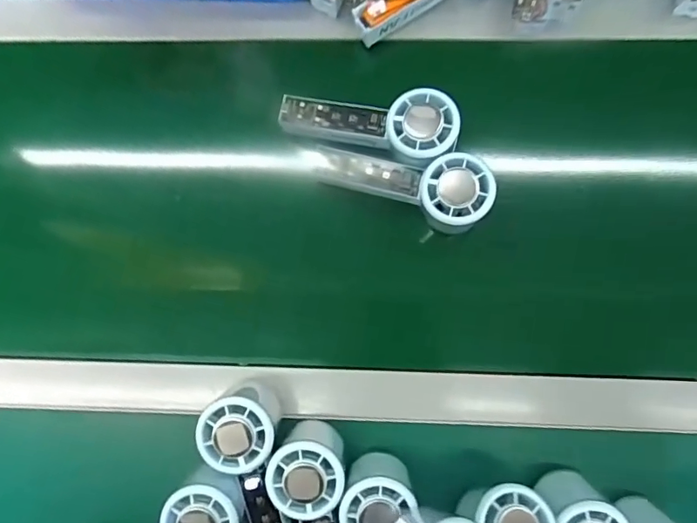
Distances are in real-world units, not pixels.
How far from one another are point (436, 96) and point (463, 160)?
0.057 m

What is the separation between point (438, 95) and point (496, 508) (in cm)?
31.1

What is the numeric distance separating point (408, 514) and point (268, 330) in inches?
32.57

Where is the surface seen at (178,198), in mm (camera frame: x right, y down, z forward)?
(-378, -140, 1100)

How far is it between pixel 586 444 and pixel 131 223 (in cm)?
102.2

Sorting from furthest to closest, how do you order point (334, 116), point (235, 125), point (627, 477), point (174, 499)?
point (235, 125), point (627, 477), point (334, 116), point (174, 499)

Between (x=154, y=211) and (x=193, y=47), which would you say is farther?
(x=154, y=211)

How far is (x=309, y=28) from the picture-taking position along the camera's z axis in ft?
1.549

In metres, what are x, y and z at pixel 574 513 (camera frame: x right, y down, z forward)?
(0.160, 0.178, 0.350)

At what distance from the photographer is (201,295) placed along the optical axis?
1.142 metres

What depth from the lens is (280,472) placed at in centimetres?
36.8

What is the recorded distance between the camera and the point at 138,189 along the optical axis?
1.125 m

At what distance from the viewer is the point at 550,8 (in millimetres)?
428

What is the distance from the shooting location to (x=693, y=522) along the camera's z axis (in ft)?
1.377

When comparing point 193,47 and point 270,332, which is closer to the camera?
point 193,47

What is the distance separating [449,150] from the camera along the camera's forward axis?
39.4cm

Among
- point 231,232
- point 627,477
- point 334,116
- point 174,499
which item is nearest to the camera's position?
point 174,499

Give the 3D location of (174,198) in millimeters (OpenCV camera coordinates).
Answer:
(-388, -141, 1106)

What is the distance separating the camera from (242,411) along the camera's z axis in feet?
1.229

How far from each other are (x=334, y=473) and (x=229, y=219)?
795 millimetres

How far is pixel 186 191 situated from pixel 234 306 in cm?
28.4

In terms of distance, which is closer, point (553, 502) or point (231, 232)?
point (553, 502)

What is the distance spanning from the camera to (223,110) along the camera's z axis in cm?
60.9
